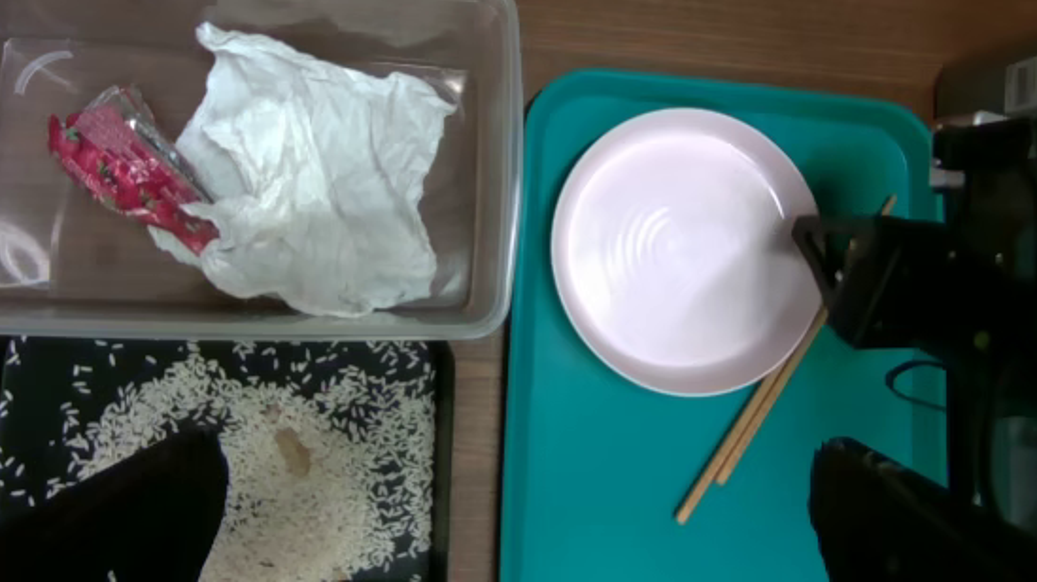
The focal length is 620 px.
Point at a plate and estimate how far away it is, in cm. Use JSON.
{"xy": [690, 295], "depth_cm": 41.4}
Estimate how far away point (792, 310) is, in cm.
41.6
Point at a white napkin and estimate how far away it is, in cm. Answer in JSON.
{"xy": [306, 144], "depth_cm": 37.3}
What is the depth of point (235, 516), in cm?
36.0
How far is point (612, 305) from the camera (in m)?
0.40
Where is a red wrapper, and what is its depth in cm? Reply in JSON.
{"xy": [118, 157], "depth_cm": 34.3}
